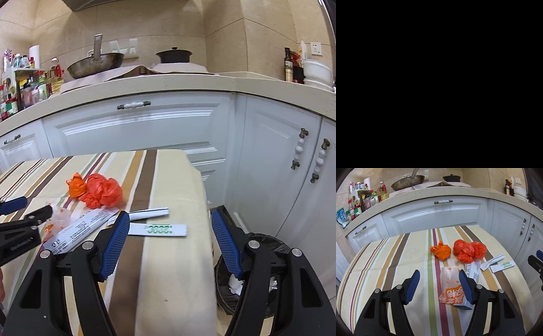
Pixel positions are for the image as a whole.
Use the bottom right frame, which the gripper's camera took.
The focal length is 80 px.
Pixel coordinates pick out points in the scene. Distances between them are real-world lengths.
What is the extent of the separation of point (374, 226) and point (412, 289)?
0.52 m

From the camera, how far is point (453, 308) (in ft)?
0.38

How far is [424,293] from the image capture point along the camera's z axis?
14.8 centimetres

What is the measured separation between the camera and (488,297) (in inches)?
2.21

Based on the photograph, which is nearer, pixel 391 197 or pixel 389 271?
pixel 389 271

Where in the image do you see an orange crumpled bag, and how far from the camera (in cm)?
[441, 251], 19.9 cm

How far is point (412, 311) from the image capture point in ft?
0.38

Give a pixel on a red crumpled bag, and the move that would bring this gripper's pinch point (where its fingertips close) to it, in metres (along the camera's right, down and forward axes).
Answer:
[469,250], offset (0.070, -0.037, 0.049)

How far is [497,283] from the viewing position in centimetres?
13.7

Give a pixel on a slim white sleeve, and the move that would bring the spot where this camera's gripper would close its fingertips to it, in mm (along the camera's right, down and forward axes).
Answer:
(492,262), offset (140, -6, 46)

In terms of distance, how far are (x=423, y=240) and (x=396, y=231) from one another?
0.29 meters

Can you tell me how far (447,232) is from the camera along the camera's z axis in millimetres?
341

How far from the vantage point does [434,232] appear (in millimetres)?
354

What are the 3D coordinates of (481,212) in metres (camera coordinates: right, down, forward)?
(0.353, -0.331, 0.545)

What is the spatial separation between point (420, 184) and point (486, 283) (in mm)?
656

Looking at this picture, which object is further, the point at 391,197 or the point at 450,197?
the point at 450,197

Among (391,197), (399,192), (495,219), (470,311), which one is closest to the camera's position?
(470,311)

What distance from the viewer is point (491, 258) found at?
0.20 metres

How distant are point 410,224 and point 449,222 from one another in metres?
0.26

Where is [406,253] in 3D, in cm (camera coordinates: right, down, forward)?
(-11.5, 0.7, 25.6)

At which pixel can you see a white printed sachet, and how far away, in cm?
(503,266), 15.9 cm
